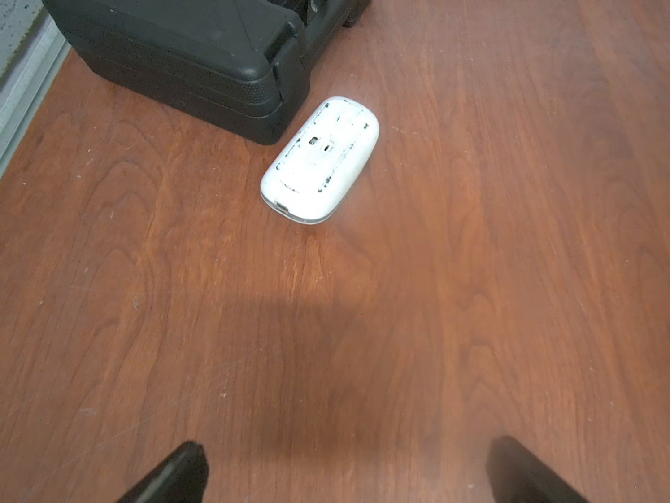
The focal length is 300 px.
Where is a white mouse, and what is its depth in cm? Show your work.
Location: (321, 158)
Edge pixels: (292, 137), (353, 183)
Size in pixels = √((353 - 292)² + (183 - 137)²) = 76 px
True size ≈ 5.6 cm
Depth = focal length × true size / size in pixels = 300 × 5.6 / 76 = 22.1 cm
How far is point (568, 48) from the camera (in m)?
0.31
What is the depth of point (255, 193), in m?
0.24
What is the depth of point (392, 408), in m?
0.19
